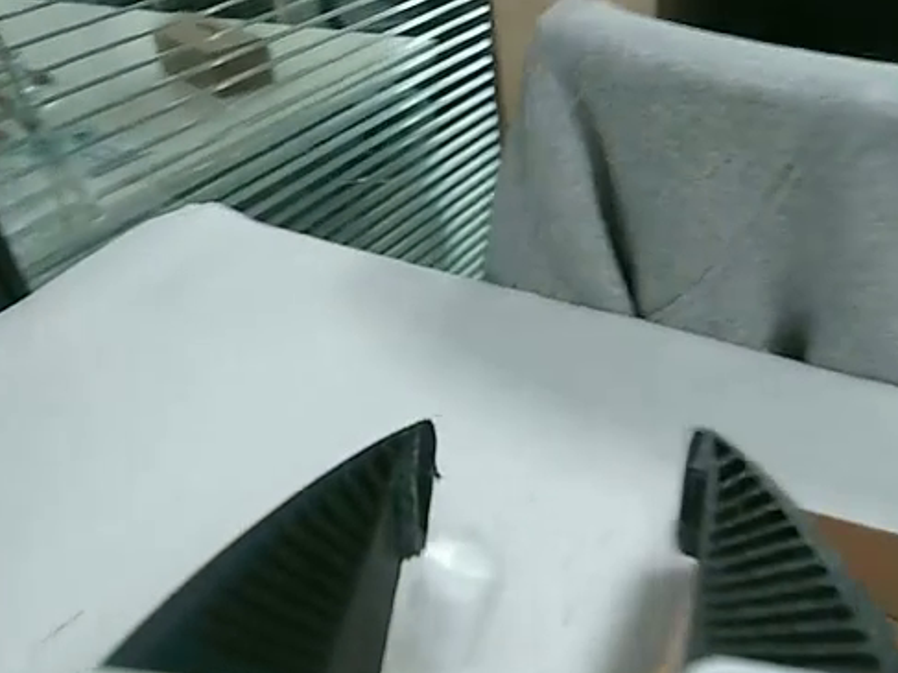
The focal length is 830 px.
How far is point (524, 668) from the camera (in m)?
0.368
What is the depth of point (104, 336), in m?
0.602
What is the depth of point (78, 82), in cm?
67.6
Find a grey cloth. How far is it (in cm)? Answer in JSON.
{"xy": [812, 203], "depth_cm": 44.3}
